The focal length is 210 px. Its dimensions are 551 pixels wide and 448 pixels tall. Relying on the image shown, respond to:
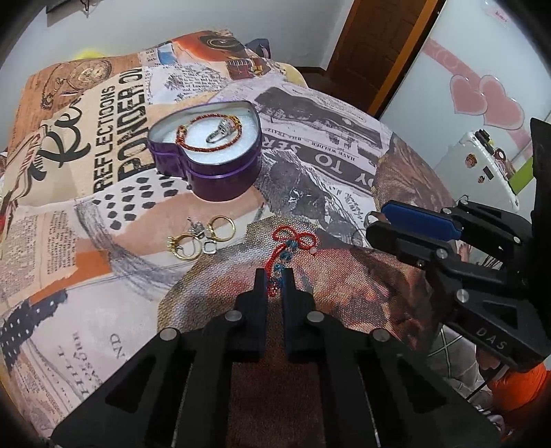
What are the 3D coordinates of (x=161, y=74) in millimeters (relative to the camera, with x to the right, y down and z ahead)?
(-183, -236, 239)

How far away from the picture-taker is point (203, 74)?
0.912 feet

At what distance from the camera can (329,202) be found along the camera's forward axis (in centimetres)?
16.6

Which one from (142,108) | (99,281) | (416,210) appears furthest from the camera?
(142,108)

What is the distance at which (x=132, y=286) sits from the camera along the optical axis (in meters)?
0.098

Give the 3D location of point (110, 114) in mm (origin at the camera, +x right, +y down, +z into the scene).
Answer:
(-217, -140, 185)

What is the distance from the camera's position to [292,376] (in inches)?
3.62

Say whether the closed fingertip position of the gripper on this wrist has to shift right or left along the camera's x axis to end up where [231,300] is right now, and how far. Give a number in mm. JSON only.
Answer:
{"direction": "left", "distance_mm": 26}

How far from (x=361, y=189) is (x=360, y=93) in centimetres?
193.9

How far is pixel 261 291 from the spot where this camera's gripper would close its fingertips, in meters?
0.034

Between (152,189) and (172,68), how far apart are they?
270 mm

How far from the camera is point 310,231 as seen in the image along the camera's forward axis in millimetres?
153

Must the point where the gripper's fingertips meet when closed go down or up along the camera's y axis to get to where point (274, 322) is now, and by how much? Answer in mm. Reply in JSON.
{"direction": "down", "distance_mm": 21}

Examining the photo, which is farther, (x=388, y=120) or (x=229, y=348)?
(x=388, y=120)

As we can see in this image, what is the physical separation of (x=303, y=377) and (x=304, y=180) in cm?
14.3

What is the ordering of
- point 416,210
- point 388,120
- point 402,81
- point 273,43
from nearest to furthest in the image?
point 416,210 → point 402,81 → point 388,120 → point 273,43

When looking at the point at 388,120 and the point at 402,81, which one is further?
the point at 388,120

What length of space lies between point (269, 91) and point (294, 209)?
0.197 m

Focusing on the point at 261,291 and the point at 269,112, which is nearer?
the point at 261,291

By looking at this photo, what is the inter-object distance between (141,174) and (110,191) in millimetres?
34

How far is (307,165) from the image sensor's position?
0.179 metres

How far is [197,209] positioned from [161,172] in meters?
0.056

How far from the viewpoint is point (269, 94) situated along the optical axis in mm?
249

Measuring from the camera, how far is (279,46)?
1336 millimetres

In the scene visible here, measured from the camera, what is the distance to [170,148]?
13.9 cm

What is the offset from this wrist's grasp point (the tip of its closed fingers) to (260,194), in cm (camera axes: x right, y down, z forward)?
(-1.2, -5.6, 3.0)

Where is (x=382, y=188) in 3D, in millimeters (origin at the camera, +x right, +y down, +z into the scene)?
(99, -32, 180)
